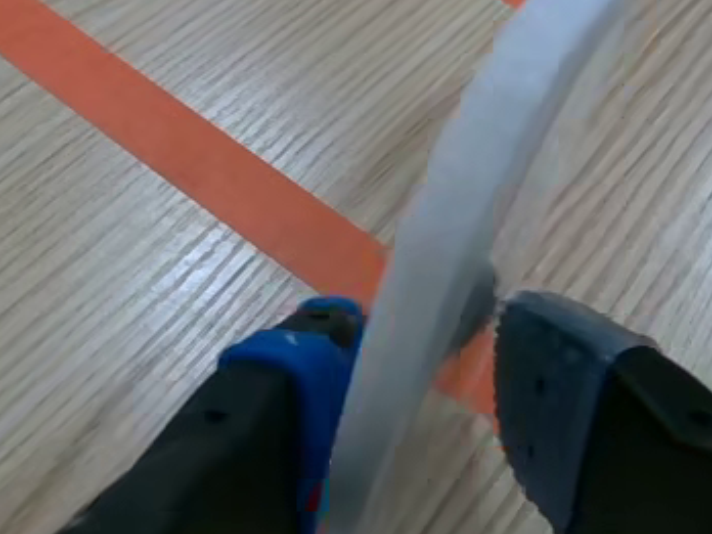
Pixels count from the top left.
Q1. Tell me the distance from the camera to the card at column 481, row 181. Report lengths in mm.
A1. 92 mm

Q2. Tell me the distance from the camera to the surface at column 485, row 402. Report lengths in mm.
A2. 167 mm

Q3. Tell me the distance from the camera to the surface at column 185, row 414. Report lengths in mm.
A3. 107 mm

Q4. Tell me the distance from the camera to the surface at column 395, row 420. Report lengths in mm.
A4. 109 mm

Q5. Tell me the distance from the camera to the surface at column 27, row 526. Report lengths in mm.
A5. 142 mm

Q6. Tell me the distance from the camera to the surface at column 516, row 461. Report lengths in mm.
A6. 144 mm

